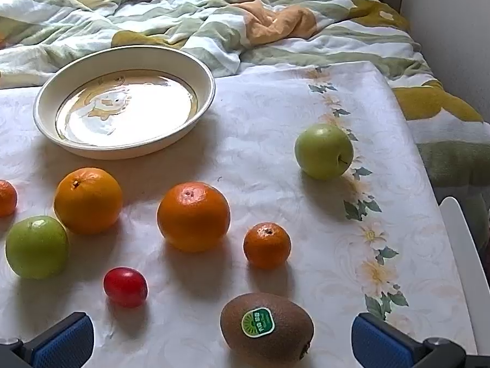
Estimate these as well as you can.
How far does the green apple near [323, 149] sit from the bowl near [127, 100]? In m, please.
around 0.230 m
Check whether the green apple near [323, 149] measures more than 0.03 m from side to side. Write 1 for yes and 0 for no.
1
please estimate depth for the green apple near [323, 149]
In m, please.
around 0.348 m
